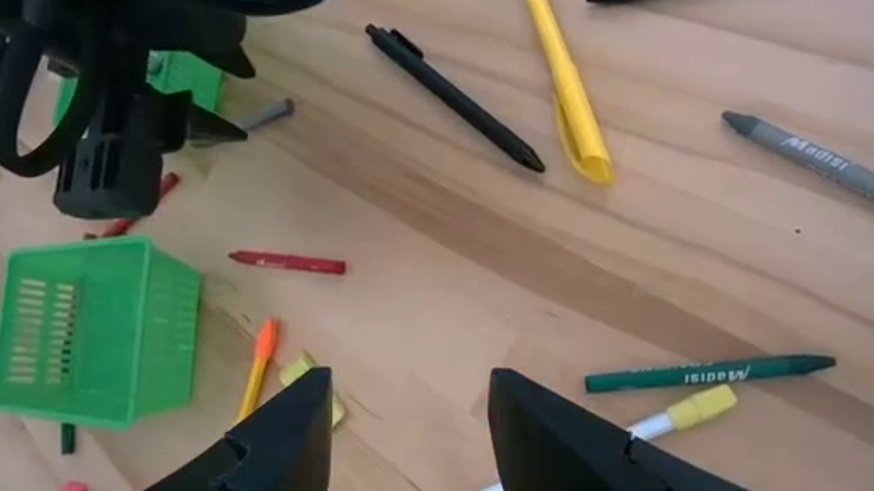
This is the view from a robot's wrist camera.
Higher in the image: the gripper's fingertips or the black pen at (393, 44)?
the black pen at (393, 44)

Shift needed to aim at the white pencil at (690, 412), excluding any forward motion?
right by 122 mm / down by 66 mm

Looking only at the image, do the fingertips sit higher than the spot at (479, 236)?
no

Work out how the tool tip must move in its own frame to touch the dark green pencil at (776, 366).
right by 149 mm / down by 44 mm / forward by 92 mm

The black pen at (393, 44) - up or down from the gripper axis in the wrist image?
up

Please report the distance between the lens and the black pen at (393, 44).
317 mm

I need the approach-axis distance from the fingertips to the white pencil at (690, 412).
95 mm

